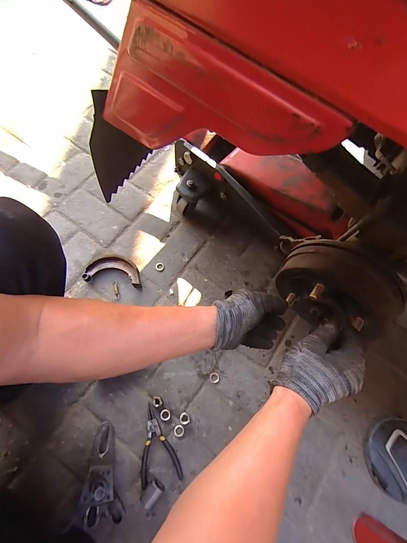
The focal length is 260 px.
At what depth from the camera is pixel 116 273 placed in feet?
2.129

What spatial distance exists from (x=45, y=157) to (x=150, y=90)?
0.757 metres

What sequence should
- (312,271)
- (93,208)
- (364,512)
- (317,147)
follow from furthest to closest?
(93,208) > (364,512) > (312,271) > (317,147)

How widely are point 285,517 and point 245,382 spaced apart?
0.244 m

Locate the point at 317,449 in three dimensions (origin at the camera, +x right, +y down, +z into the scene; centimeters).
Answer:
(24.1, 37.5, 54.7)

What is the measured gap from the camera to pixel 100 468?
46.4 cm

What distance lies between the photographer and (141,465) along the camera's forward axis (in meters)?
0.523

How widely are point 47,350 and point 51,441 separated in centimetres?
39.4

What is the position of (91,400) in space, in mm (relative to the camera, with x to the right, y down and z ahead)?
(-240, 276, 557)

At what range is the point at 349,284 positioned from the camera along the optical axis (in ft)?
1.113

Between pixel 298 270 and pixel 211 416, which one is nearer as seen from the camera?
pixel 298 270

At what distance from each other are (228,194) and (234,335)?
40.8cm

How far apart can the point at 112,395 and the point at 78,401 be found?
0.237ft

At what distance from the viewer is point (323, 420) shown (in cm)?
56.8

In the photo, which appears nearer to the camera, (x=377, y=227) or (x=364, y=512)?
(x=377, y=227)

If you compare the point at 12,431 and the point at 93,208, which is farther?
the point at 93,208

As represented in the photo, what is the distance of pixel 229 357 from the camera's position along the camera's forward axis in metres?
0.600

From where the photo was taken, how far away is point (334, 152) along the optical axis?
0.350 metres

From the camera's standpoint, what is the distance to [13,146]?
0.787 meters

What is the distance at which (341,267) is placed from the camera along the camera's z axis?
1.109ft

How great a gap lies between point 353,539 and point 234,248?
643mm

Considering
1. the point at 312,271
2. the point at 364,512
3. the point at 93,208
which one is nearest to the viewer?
the point at 312,271

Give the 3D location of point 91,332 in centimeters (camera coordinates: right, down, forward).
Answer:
(-12.4, 6.7, 28.5)
